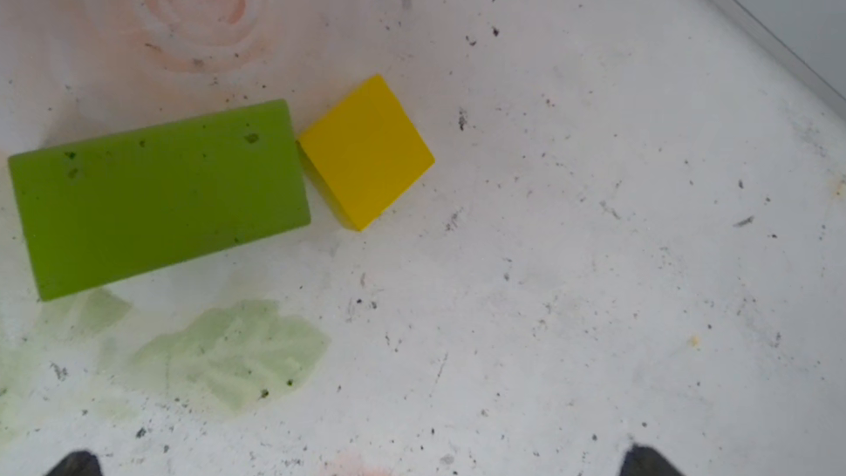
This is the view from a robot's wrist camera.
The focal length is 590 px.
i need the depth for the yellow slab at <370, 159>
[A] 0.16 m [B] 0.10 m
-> [A] 0.16 m
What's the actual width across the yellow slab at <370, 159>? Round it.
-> 0.03 m
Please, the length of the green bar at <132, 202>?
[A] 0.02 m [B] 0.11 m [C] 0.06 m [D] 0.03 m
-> [C] 0.06 m
